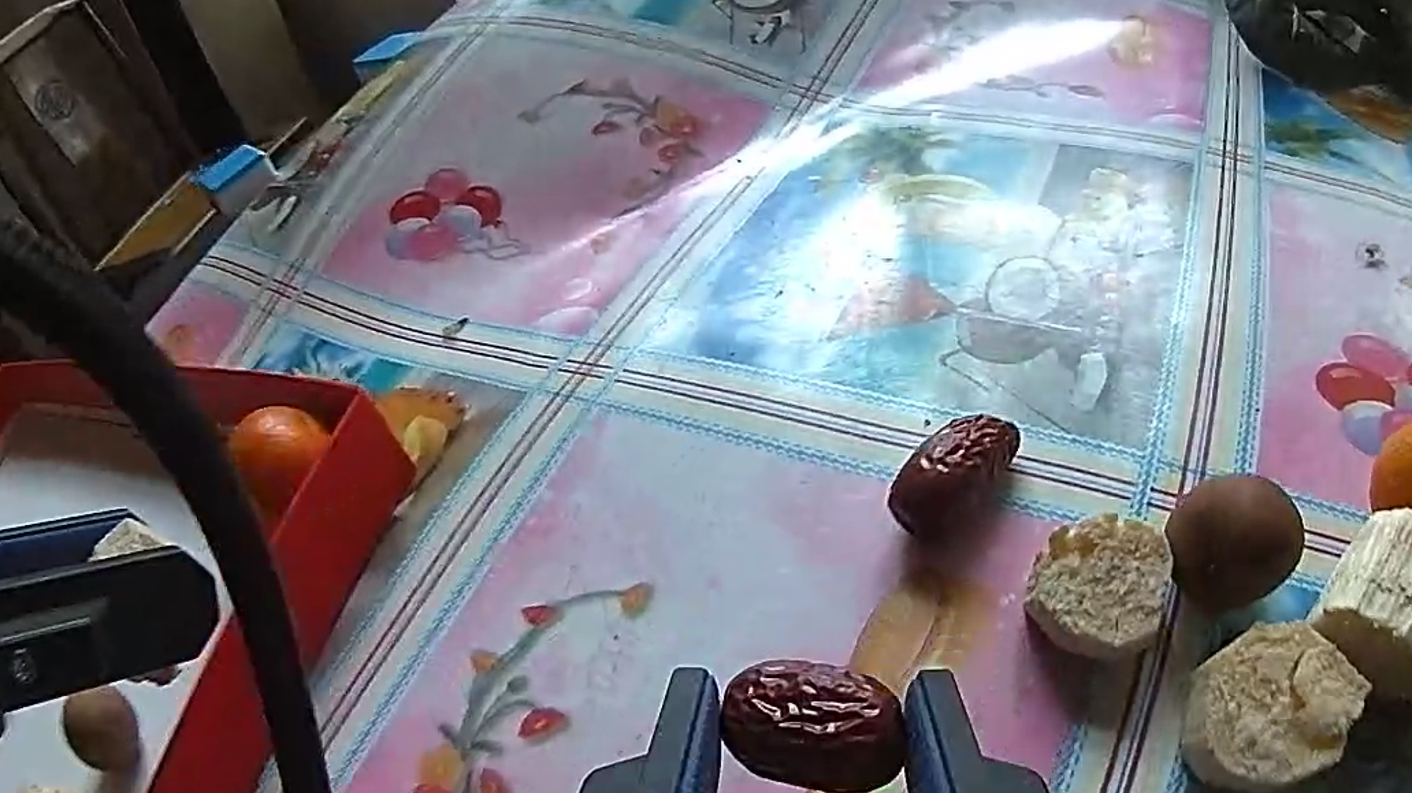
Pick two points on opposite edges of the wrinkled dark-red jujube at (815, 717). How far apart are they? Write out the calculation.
True size ~ 1.9 cm
Edge pixels: (805, 789), (823, 661)
Apparent size = sqrt((823 - 805)**2 + (789 - 661)**2) = 129 px
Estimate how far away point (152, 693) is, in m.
0.166
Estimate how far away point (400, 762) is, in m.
0.153
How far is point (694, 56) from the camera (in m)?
0.289
